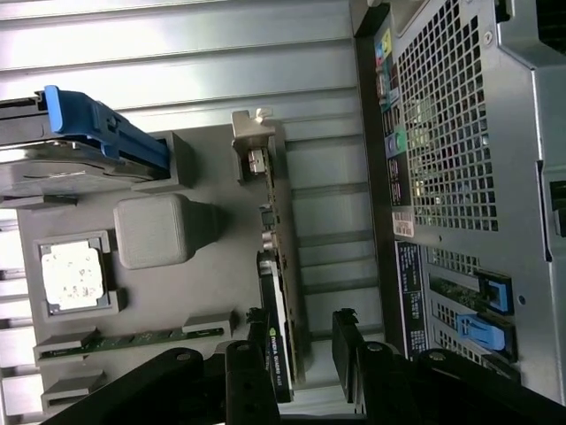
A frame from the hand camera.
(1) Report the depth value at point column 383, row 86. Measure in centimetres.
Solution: 25.6
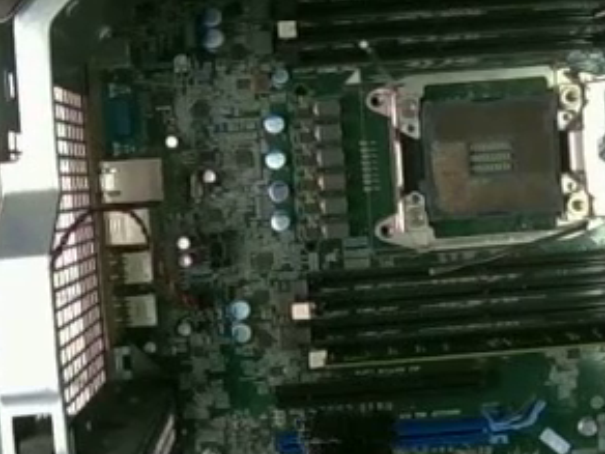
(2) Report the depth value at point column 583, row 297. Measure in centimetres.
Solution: 35.2
